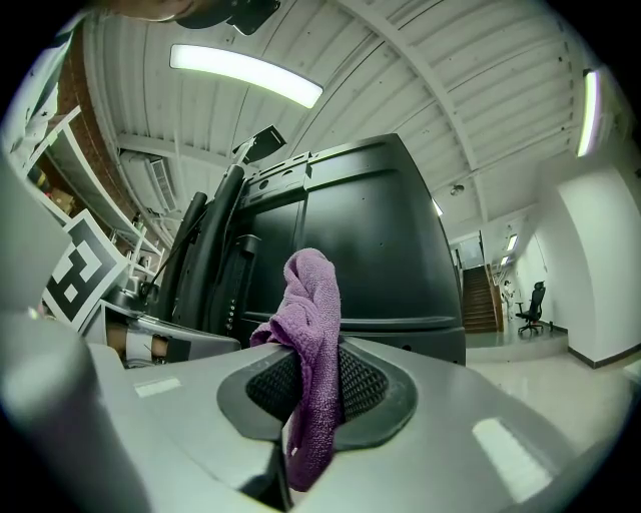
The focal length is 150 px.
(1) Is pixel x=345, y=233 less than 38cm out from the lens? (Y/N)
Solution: Y
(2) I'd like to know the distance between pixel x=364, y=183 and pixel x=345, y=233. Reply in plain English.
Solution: In the real scene, pixel x=364, y=183 and pixel x=345, y=233 are separated by 139mm, point to point.
